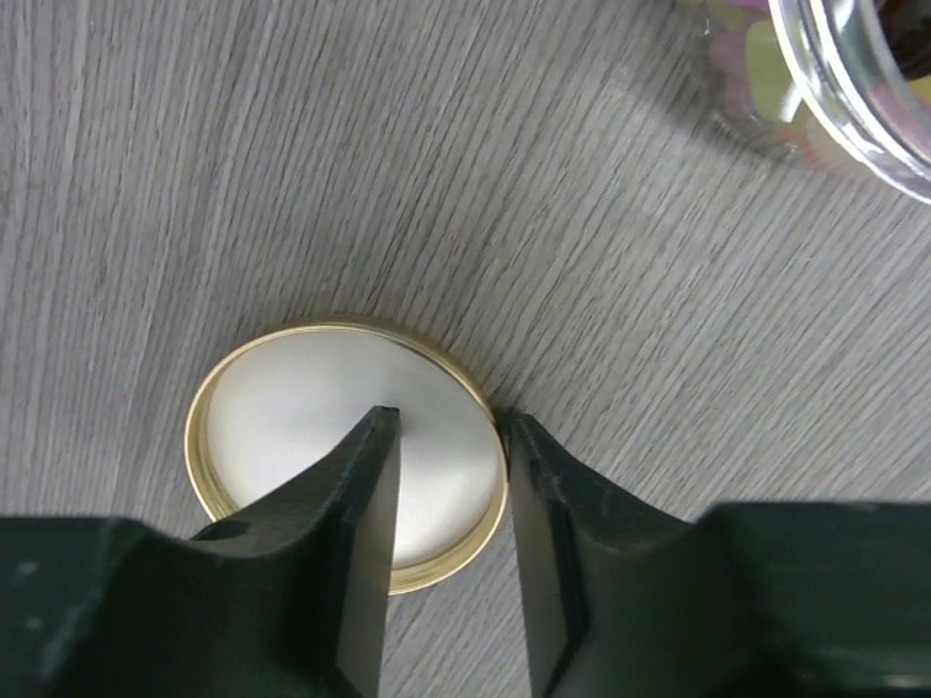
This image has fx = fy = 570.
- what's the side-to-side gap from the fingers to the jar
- right by 4.7 centimeters
